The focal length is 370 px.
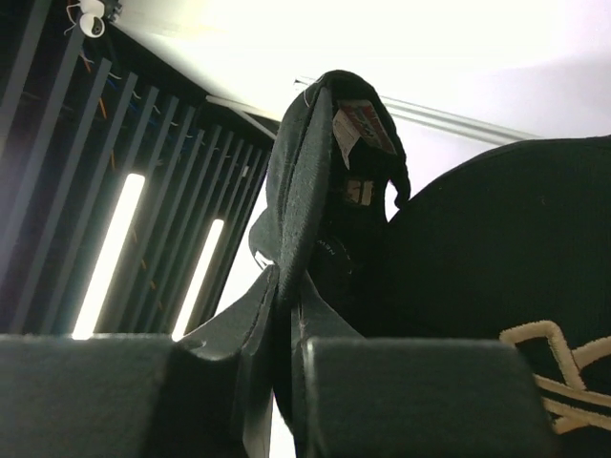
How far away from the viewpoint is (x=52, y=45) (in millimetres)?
1446

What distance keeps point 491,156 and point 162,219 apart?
2.410m

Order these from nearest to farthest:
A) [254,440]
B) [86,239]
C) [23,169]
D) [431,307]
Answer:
1. [254,440]
2. [431,307]
3. [23,169]
4. [86,239]

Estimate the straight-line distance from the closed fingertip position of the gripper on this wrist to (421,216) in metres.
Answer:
0.064

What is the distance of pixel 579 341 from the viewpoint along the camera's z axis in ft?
0.365

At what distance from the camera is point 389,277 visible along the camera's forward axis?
171 millimetres

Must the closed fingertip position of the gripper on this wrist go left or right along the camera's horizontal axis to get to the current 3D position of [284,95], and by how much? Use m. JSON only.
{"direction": "left", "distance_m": 0.074}

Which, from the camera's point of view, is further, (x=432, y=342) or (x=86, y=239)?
(x=86, y=239)

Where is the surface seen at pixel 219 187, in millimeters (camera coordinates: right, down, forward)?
(-616, -288, 2741)

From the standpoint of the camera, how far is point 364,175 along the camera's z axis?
208 millimetres

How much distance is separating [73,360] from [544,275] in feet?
0.453

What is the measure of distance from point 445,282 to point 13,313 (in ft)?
6.640

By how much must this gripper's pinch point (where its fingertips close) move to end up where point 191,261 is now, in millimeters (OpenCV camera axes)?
(-815, 241, 2591)

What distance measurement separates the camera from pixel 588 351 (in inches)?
4.23

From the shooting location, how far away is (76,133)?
159.9 centimetres

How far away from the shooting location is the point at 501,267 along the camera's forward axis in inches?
5.26

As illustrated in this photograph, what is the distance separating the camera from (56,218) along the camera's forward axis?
165.2cm

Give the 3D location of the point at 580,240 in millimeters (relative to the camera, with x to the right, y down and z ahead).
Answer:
(93, 5, 123)

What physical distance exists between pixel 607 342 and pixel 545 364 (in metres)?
0.018

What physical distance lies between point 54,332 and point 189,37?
158.2cm

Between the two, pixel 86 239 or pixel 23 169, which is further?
pixel 86 239

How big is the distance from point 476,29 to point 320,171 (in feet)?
1.579

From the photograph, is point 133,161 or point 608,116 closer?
point 608,116

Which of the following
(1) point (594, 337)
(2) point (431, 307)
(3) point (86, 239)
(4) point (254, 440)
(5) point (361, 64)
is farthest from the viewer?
(3) point (86, 239)

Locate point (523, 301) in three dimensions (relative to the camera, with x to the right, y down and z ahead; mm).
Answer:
(76, 26, 126)

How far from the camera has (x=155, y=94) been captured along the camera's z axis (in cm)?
191.6

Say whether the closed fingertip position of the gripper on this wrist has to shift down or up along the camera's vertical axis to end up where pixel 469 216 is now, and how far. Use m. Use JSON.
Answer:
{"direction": "up", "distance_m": 0.024}
